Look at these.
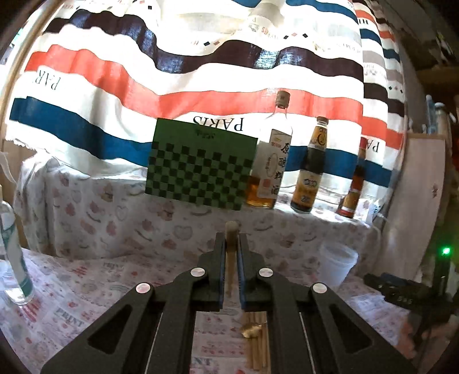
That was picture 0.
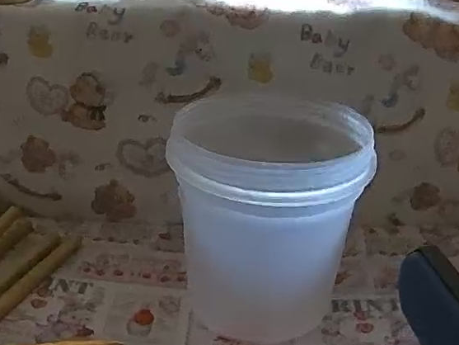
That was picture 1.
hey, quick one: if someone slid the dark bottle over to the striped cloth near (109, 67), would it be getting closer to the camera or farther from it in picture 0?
Closer.

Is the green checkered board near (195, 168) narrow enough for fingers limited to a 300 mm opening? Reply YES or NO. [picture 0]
YES.

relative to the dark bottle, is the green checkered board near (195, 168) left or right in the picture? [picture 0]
Left.

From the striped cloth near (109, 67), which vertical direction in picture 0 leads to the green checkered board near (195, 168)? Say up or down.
Down.

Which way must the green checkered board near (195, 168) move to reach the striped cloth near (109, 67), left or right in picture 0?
Left.

